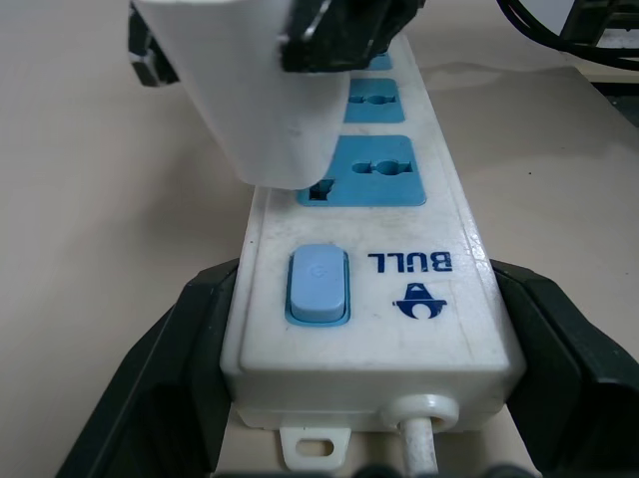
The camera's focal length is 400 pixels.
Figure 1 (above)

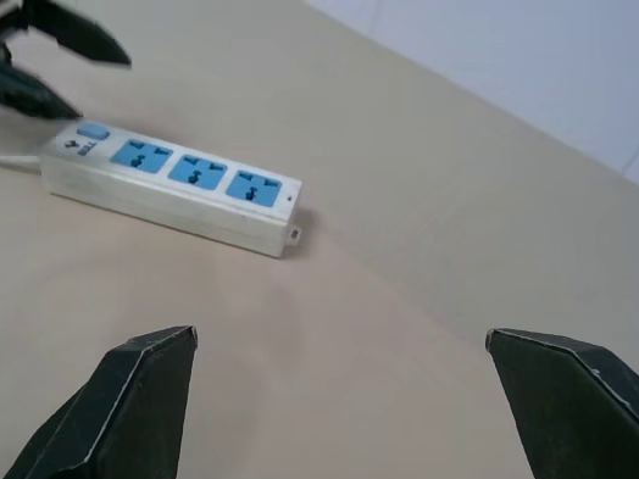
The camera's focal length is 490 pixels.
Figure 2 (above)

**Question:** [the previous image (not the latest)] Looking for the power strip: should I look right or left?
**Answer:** right

